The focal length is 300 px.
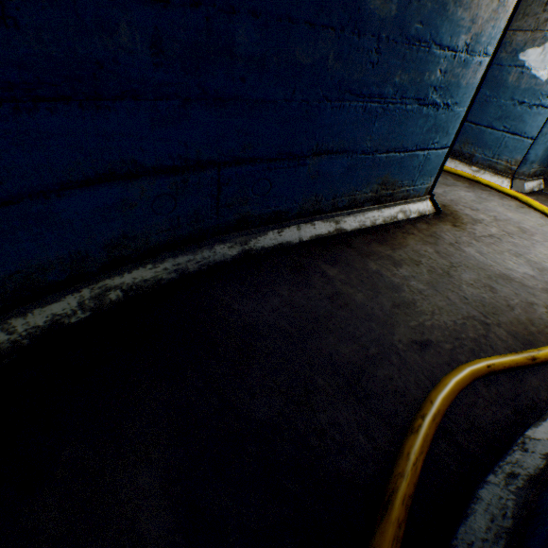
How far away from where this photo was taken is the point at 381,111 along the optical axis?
2.00 meters

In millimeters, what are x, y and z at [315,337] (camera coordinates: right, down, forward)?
(204, 319, 1549)

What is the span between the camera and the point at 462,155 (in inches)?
168

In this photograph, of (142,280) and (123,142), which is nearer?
(123,142)

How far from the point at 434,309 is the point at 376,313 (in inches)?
15.2

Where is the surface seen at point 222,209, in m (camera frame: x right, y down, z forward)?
(-0.31, -0.39, 1.77)

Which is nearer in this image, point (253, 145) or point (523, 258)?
point (253, 145)

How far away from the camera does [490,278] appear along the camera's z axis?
2223mm

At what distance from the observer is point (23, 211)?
108 cm

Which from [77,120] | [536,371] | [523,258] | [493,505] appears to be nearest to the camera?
[493,505]

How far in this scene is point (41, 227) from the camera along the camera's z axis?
1.15 meters

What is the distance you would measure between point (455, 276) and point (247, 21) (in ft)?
6.56

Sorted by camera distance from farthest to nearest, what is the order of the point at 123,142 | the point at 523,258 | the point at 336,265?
the point at 523,258 → the point at 336,265 → the point at 123,142

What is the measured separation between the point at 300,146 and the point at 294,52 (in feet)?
1.60

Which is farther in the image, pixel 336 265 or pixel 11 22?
pixel 336 265

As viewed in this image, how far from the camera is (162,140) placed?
1323mm

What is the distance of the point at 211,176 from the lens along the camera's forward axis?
160 cm

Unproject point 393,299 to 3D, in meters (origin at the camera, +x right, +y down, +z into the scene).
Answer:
(0.73, 0.15, 1.88)

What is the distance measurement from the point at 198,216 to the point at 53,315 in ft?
2.76

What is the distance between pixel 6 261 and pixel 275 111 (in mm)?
1408

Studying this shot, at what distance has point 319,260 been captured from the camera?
2.11 m

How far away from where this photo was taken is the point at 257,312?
1.63 metres

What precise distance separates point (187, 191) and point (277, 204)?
2.13ft
